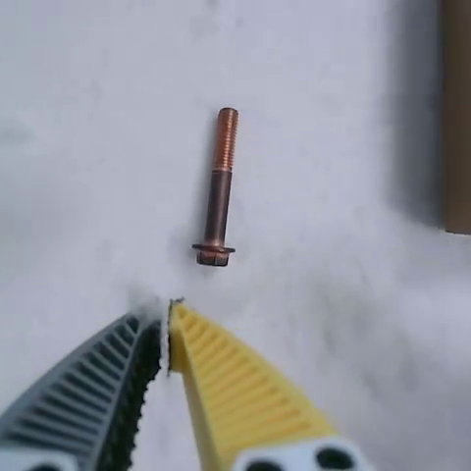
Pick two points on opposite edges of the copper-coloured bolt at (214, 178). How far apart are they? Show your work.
Physical size ≈ 7.3 cm
Endpoints: (212, 265), (217, 117)
Apparent size = sqrt((217 - 212)^2 + (265 - 117)^2) = 148 px
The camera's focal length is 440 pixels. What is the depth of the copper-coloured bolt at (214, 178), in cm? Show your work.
Depth = focal length * physical size / apparent size = 440 * 7.3 / 148 = 21.7 cm
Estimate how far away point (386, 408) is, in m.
0.224
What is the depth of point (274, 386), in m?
0.095
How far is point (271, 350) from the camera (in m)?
0.222
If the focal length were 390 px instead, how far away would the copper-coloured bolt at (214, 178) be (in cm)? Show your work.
Depth = focal length * physical size / apparent size = 390 * 7.3 / 148 = 19.2 cm
